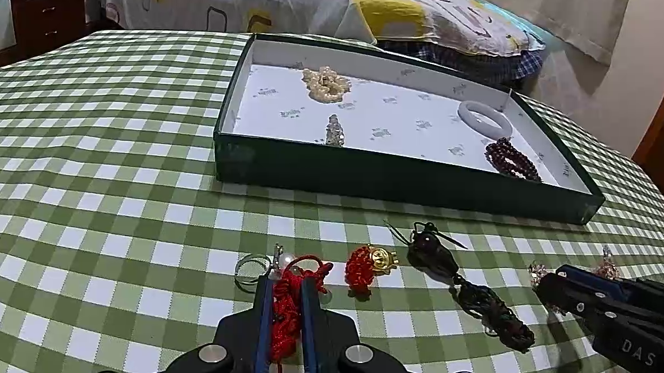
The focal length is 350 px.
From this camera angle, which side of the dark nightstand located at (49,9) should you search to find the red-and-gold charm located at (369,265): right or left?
Right
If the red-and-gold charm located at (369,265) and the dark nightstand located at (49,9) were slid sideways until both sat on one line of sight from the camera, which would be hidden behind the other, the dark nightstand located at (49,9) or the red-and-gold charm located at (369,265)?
The dark nightstand
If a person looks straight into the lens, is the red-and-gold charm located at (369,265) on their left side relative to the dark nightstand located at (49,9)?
Yes
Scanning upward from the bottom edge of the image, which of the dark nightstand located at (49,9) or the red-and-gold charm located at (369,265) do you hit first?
The red-and-gold charm
